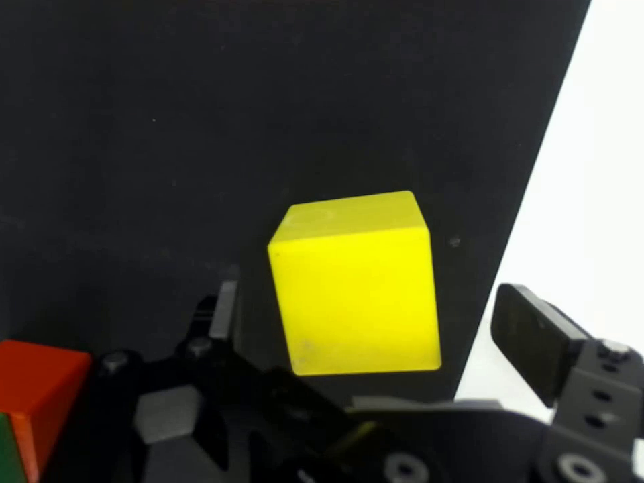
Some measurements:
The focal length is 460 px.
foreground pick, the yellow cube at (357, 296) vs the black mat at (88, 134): the yellow cube
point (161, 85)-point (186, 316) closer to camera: point (161, 85)
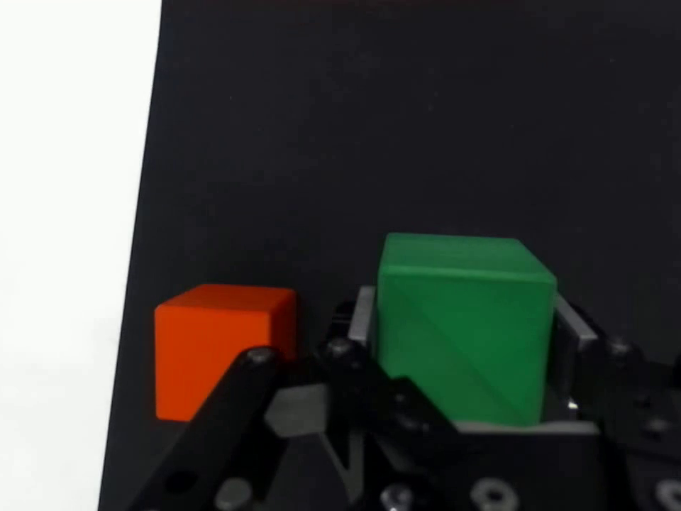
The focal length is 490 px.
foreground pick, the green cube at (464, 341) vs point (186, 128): the green cube at (464, 341)
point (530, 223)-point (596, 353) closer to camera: point (596, 353)
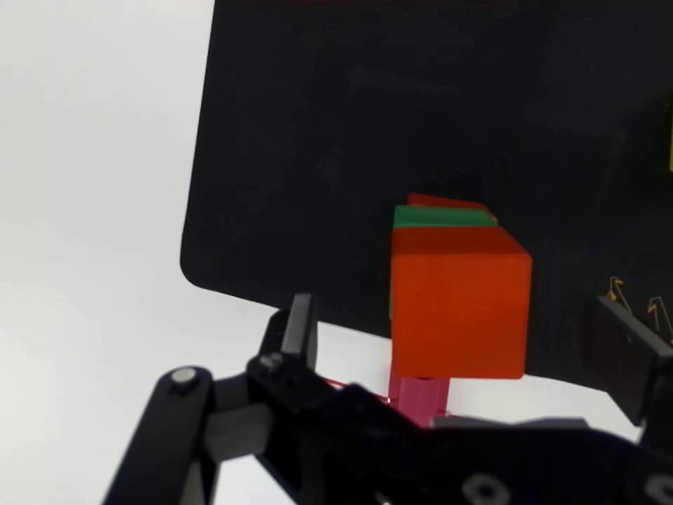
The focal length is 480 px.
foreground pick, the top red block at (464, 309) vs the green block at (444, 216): the top red block
